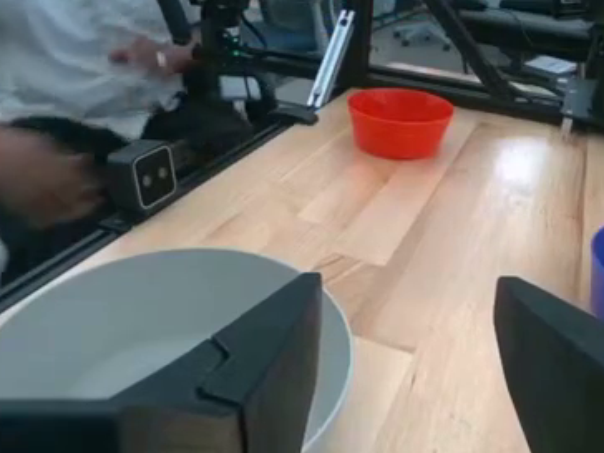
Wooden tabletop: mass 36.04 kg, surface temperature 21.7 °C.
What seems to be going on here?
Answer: It looks like a robot gripper is being used to handle dishes on a tabletop, though the exact task isn't clear.
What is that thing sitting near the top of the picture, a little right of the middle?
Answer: It is a red bowl.
What depth does the camera see point <556, 121> at (cm)?
Answer: 68.8
Can you tell how far the grey bowl at <156, 342> is from the camera (cm)?
Answer: 33.7
How far is point <183, 158> located from point <556, 121> (cm)?
Answer: 49.5
depth of point <55, 296>
Measure in cm.
Answer: 29.6
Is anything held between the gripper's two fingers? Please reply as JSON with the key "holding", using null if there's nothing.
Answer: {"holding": null}
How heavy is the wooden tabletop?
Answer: The wooden tabletop has a mass of 36.04 kg.
